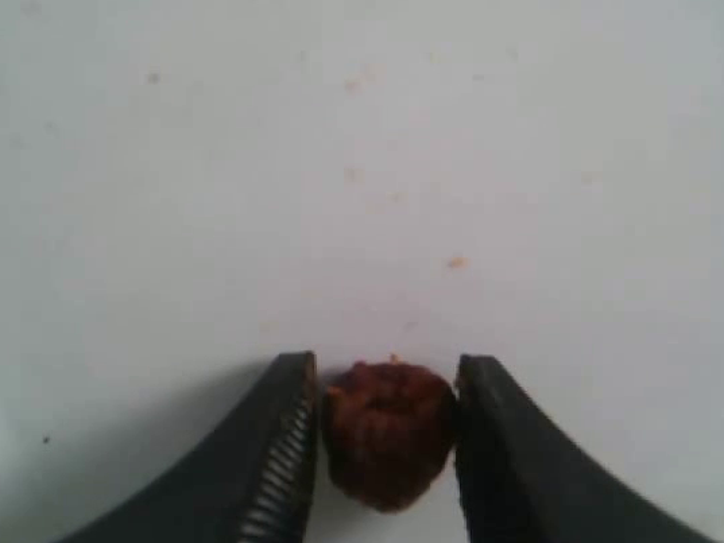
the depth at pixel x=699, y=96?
121 mm
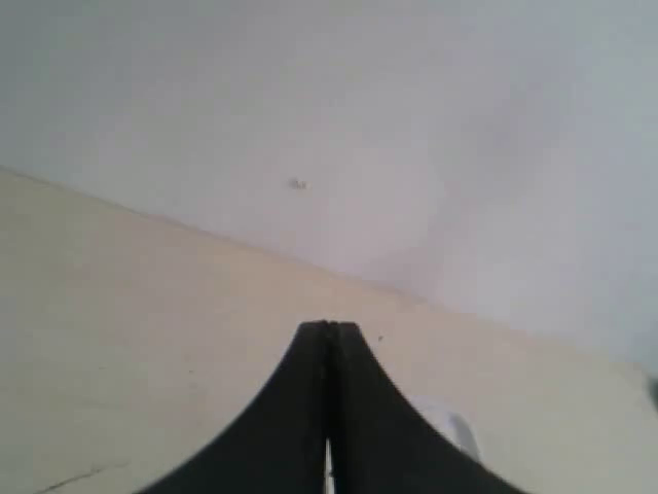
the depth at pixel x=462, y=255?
717 mm
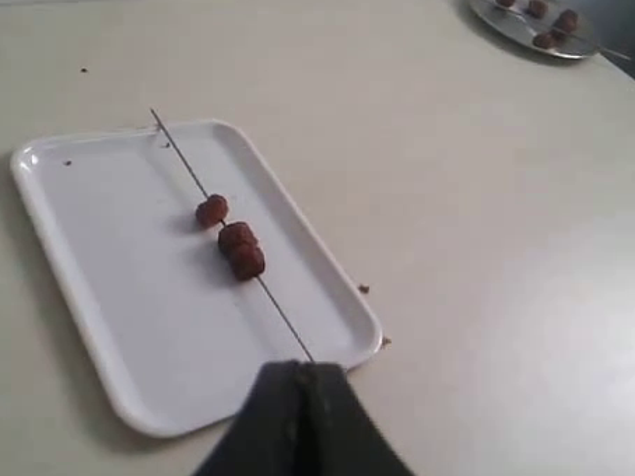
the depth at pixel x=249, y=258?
482 mm
